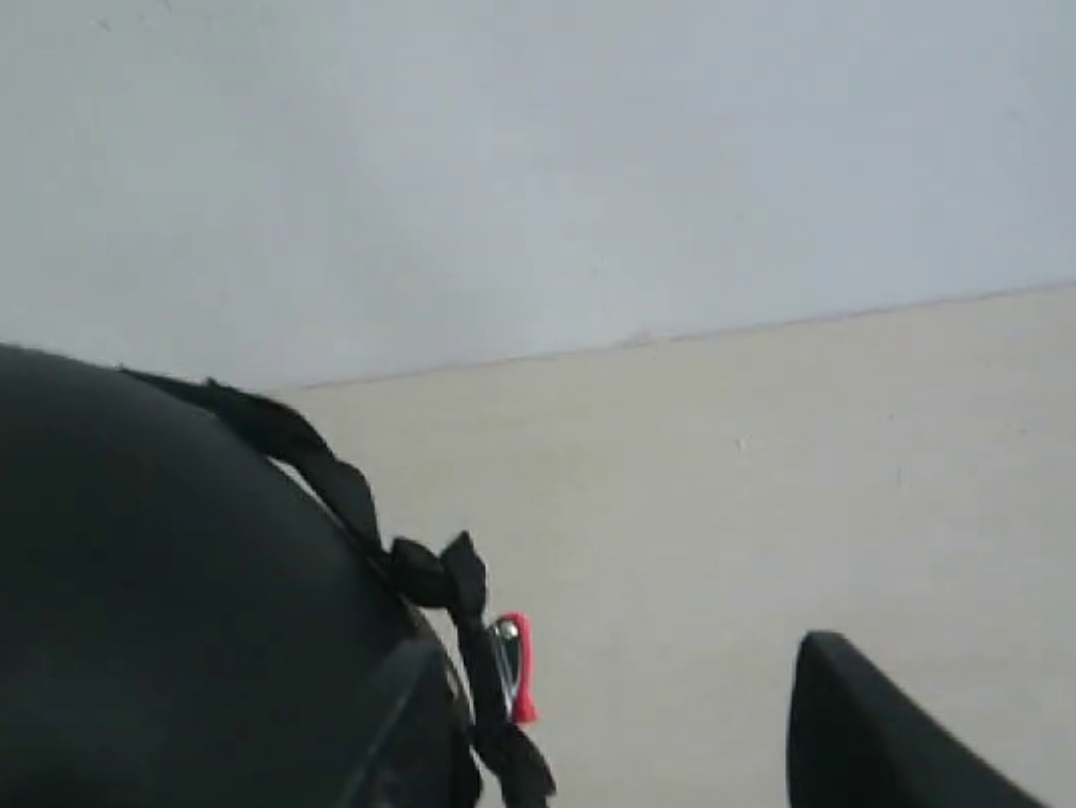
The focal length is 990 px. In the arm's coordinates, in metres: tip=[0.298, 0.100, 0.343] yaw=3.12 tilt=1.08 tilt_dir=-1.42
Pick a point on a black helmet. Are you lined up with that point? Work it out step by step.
Black helmet: at (303, 760)
Where the gripper would land if lowered straight down: below the image
Error right in the image ~ -0.018 m
Error up in the image ~ -0.018 m, ignoring height (the point only appears above the landing spot because of the viewpoint)
Image right, in the arm's axes = (cos(yaw), sin(yaw)) = (cos(3.12), sin(3.12)) = (-1.000, 0.022)
Image up, in the arm's axes = (-sin(yaw), cos(yaw)) = (-0.022, -1.000)
Move = error right * image right + error up * image up = -0.018 * (-1.000, 0.022) + (-0.018) * (-0.022, -1.000) = (0.018, 0.018) m
Target = tip + move = (0.298, 0.100) + (0.018, 0.018) = (0.316, 0.118) m
Length of the move = sqrt(0.018**2 + 0.018**2) = 0.025 m
Lined up (within 0.02 m)? 0.025 >= 0.02, so no
